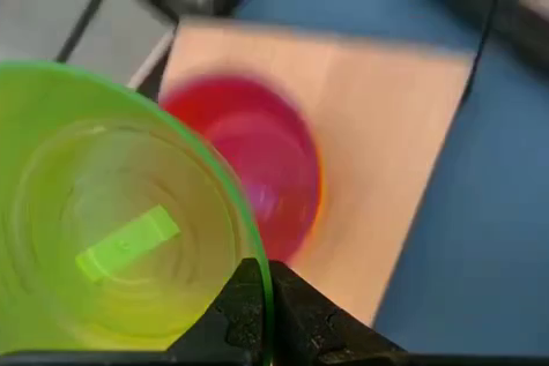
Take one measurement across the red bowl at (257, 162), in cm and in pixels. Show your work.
Actual size ≈ 11.1 cm
Opposite edges: (207, 75), (312, 225)
Size in the image = sqrt((312 - 207)^2 + (225 - 75)^2) = 183 px
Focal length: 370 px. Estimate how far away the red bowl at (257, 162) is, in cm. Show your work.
Depth = focal length * actual size / size in the image = 370 * 11.1 / 183 = 22.4 cm
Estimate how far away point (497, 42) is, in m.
0.224
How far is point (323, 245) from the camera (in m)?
0.221
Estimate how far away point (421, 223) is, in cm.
23.8
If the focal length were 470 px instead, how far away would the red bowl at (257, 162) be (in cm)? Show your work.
Depth = focal length * actual size / size in the image = 470 * 11.1 / 183 = 28.5 cm
